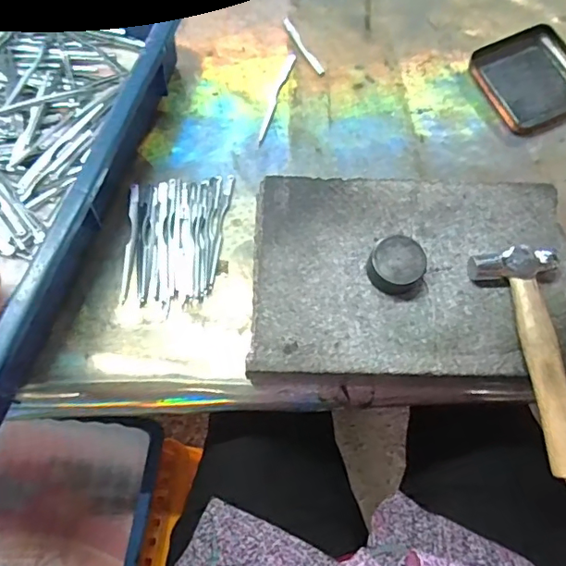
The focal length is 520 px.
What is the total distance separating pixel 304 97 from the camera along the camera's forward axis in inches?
20.01

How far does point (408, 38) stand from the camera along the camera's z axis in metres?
0.551

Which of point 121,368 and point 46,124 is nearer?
point 121,368

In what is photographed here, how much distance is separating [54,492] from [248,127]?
49.0cm

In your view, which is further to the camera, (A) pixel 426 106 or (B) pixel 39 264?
(A) pixel 426 106

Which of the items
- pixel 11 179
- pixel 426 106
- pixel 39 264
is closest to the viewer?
pixel 39 264

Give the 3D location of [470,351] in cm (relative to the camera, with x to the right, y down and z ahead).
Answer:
(13.0, 4.8, 36.1)

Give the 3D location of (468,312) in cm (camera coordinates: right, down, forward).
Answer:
(13.2, 2.1, 37.1)

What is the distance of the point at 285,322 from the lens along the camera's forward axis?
0.362 metres

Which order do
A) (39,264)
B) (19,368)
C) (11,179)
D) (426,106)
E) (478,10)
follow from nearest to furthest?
(39,264)
(19,368)
(11,179)
(426,106)
(478,10)

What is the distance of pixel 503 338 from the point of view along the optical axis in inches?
14.41

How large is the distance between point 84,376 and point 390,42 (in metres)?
0.447

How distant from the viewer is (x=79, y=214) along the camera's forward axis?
0.374 meters

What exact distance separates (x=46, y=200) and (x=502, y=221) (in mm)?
373

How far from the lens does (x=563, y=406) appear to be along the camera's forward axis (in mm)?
334

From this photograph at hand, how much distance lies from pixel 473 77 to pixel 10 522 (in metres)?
0.722

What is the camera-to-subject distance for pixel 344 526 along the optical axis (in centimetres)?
41.2

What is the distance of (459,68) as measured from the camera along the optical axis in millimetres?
531

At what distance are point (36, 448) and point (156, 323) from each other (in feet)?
1.139

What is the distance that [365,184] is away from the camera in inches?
15.96

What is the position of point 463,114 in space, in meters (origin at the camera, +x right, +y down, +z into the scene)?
(0.178, -0.166, 0.511)

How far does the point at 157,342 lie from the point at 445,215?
246 mm

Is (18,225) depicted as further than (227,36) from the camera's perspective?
No
